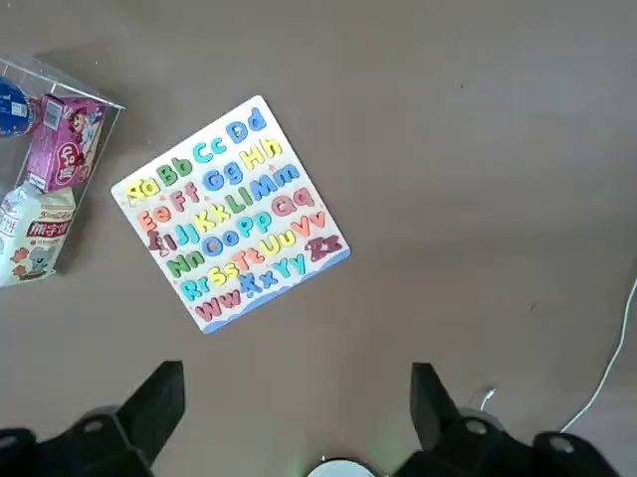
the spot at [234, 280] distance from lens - 66.5cm
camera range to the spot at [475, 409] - 71.6cm
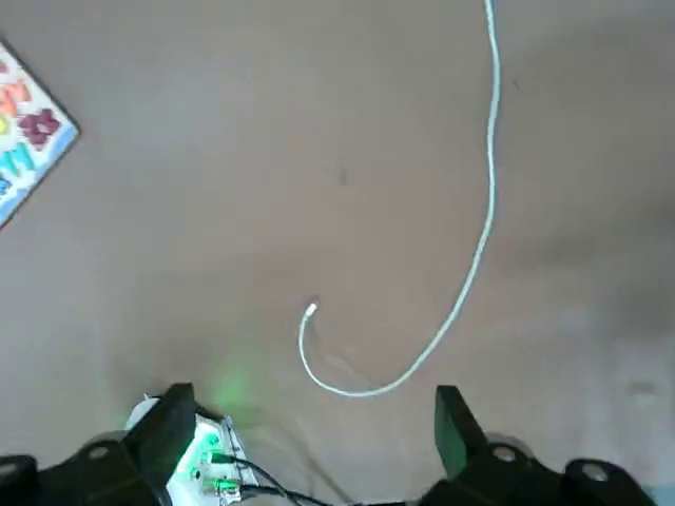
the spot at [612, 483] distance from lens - 8.4cm
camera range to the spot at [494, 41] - 40.9cm
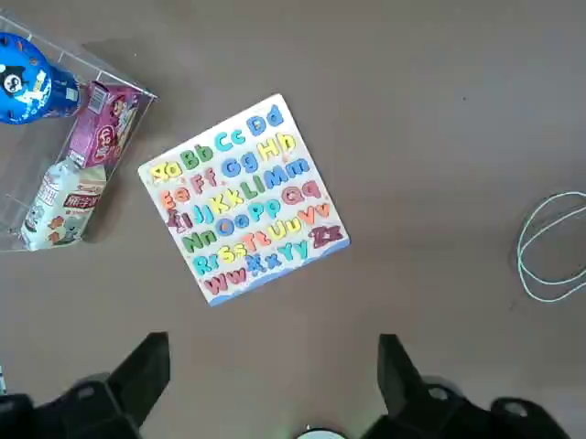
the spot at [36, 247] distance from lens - 56.2cm
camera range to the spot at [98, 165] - 59.8cm
